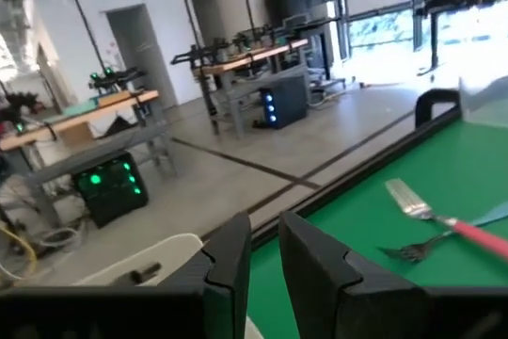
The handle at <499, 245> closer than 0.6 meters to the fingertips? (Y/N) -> Y
